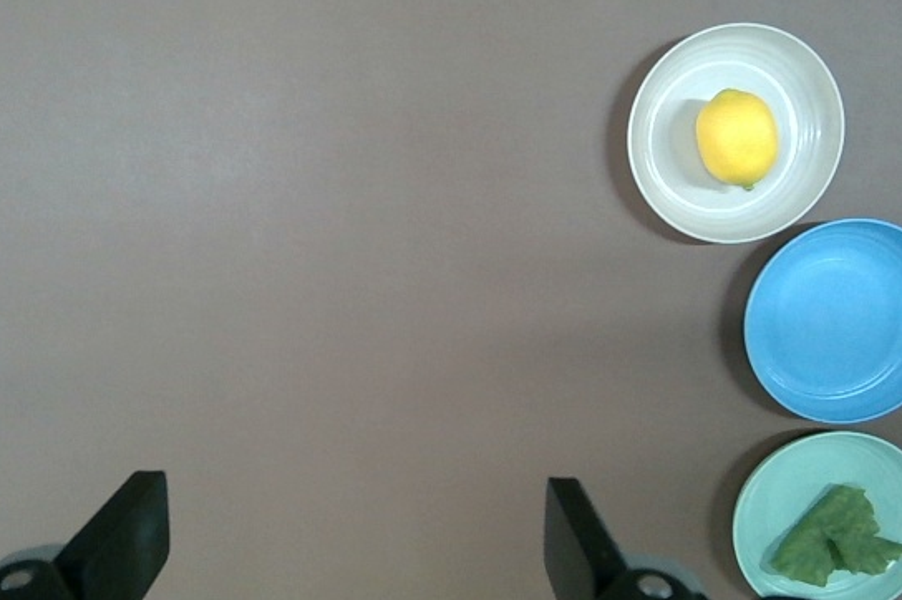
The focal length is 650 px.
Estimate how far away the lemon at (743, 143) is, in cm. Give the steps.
Physical size ~ 7.9 cm
Edge pixels: (705, 105), (769, 170)
Size in pixels = sqrt((769 - 705)**2 + (170 - 105)**2) = 91 px
Depth = focal length * physical size / size in pixels = 650 * 7.9 / 91 = 56.4 cm
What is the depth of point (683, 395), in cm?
63.4
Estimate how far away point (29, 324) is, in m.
0.628
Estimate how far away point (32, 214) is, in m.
0.615
